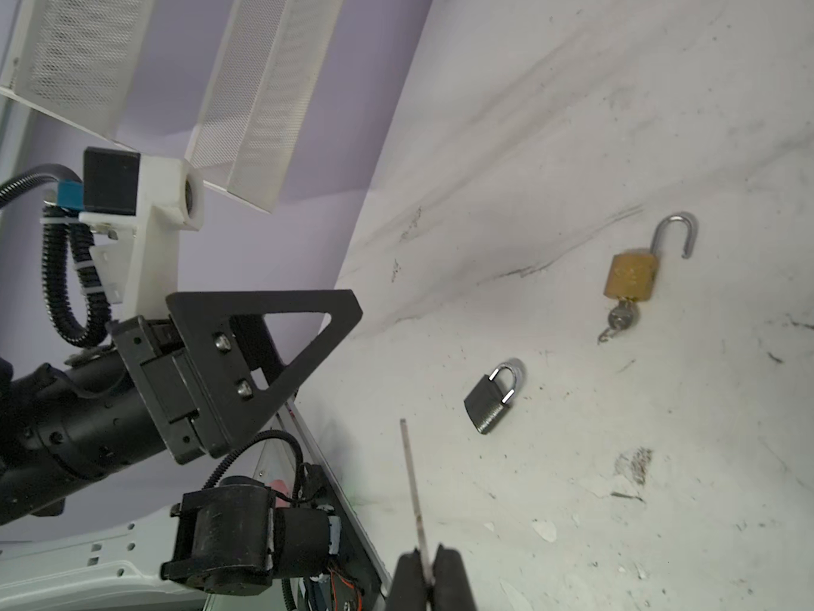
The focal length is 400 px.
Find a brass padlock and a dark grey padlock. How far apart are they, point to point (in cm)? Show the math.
Brass padlock: at (633, 270), depth ≈ 23.2 cm
Dark grey padlock: at (486, 402), depth ≈ 29.7 cm
Gap across the image ≈ 11.0 cm
Depth gap = 29.7 - 23.2 = 6.5 cm
Straight-line distance = √(gap across the image² + depth gap²) = √(11.0² + 6.5²) = 12.8 cm
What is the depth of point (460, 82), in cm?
46.9
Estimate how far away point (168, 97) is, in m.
0.495
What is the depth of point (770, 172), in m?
0.199
